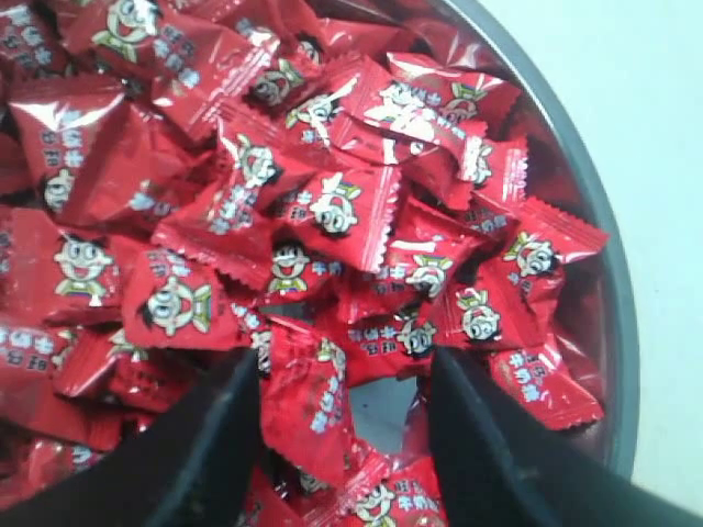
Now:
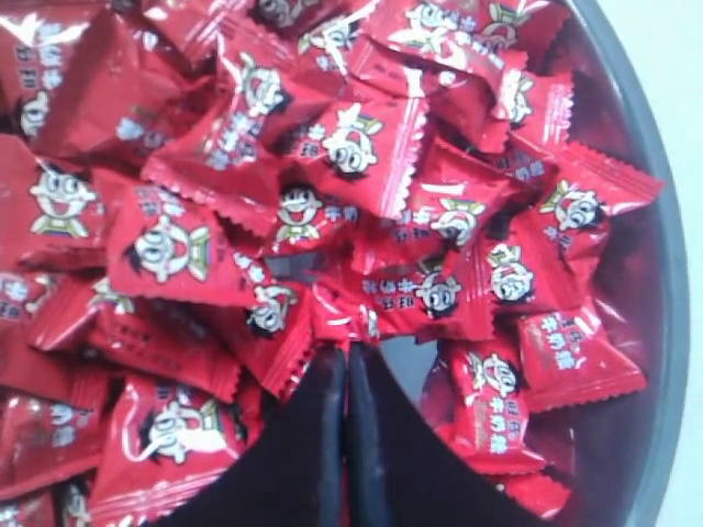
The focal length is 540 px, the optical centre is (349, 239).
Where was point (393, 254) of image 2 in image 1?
[374, 304]
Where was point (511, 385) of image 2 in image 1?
hidden
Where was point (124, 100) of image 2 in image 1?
[137, 176]
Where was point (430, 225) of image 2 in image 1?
[405, 280]
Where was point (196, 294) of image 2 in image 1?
[199, 344]
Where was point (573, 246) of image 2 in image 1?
[534, 290]
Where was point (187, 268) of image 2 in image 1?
[191, 322]
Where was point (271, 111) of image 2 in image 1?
[265, 183]
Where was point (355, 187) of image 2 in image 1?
[338, 245]
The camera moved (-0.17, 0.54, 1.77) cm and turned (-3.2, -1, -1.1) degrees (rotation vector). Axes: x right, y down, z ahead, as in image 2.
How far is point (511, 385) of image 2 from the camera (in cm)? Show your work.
In image 1: hidden, so can't triangulate
Estimated depth ≈ 15.3 cm
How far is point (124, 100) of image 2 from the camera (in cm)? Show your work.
In image 1: (137, 176)
Lens distortion: small
Corrected for the turn = (137, 176) rotated by (3.2, 1, 1.1) degrees = (148, 142)
Disparity in y = 142 - 100 = 42 px
Pixels from centre = 142 - 239 = -97 px
Depth = (focal length × move down - pixels from centre × move ahead) / disparity = (540 × 0.54 - (-97) × 1.77) / 42 = (291.6 - (-171.69)) / 42 = 463.29 / 42 = 11.0 cm
